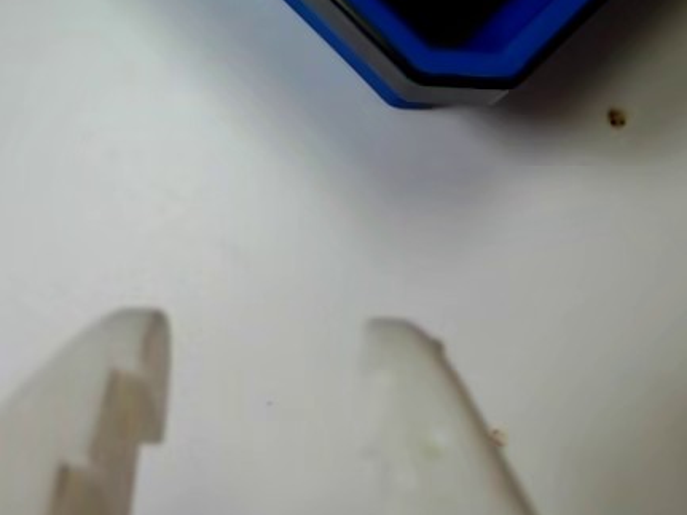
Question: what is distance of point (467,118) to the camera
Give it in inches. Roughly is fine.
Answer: approximately 7 inches

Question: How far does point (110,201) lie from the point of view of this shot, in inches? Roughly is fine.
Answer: approximately 6 inches

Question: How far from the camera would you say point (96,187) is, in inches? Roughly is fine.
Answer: approximately 6 inches

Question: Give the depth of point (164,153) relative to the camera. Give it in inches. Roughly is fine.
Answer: approximately 6 inches

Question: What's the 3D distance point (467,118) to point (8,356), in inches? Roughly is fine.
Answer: approximately 9 inches

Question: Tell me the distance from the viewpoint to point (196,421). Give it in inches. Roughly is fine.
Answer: approximately 6 inches

